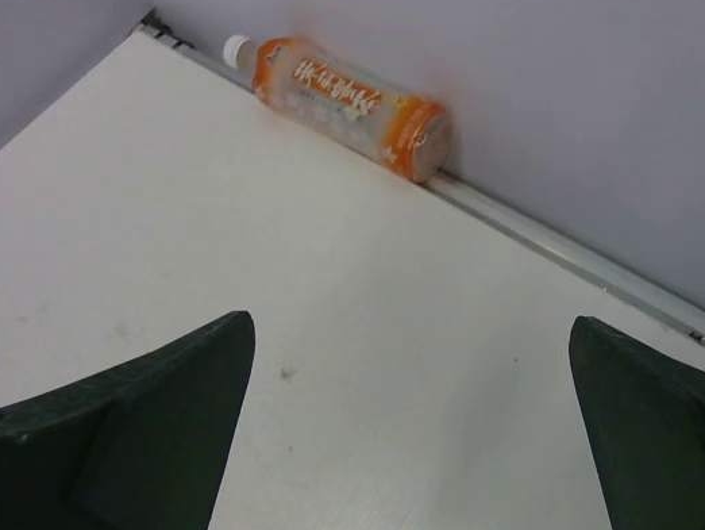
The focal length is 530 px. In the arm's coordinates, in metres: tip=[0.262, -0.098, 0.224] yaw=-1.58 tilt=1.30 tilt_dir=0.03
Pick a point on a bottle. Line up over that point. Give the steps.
Bottle: at (399, 127)
Where the gripper would land: (455, 430)
Gap right in the image: about -0.036 m
Gap up in the image: about 0.215 m
Image right, in the arm's axes = (cos(yaw), sin(yaw)) = (cos(-1.58), sin(-1.58)) = (-0.009, -1.000)
Image up, in the arm's axes = (-sin(yaw), cos(yaw)) = (1.000, -0.009)
Move = gap right * image right + gap up * image up = -0.036 * (-0.009, -1.000) + 0.215 * (1.000, -0.009) = (0.215, 0.034) m
Goal = tip + move = (0.262, -0.098) + (0.215, 0.034) = (0.477, -0.064) m
Length of the move = sqrt(0.215^2 + 0.034^2) = 0.218 m
Lined up before the move (within 0.02 m)? 0.218 >= 0.02, so no
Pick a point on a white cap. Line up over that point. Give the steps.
White cap: at (232, 45)
Where the gripper would land: (455, 430)
Gap right in the image: about -0.195 m
Gap up in the image: about 0.333 m
Image right, in the arm's axes = (cos(yaw), sin(yaw)) = (cos(-1.58), sin(-1.58)) = (-0.009, -1.000)
Image up, in the arm's axes = (-sin(yaw), cos(yaw)) = (1.000, -0.009)
Move = gap right * image right + gap up * image up = -0.195 * (-0.009, -1.000) + 0.333 * (1.000, -0.009) = (0.335, 0.192) m
Goal = tip + move = (0.262, -0.098) + (0.335, 0.192) = (0.597, 0.094) m
Length of the move = sqrt(0.335^2 + 0.192^2) = 0.386 m
Lined up before the move (within 0.02 m)? 0.386 >= 0.02, so no
